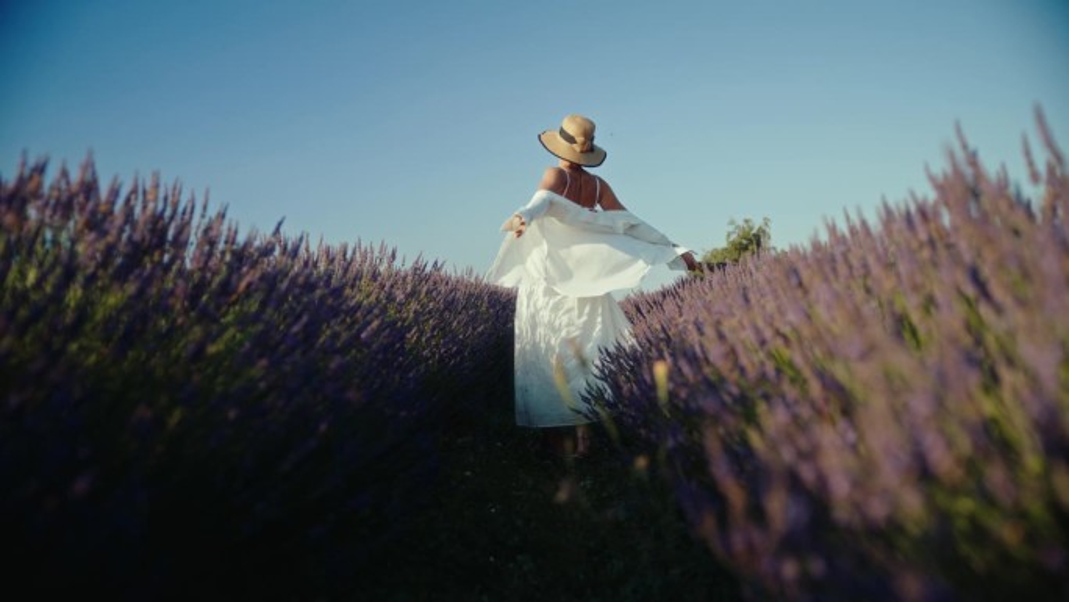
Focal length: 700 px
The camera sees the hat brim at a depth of 366cm.
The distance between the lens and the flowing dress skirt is 352cm.
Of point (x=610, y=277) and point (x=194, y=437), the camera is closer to point (x=194, y=437).
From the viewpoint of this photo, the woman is 357cm away.
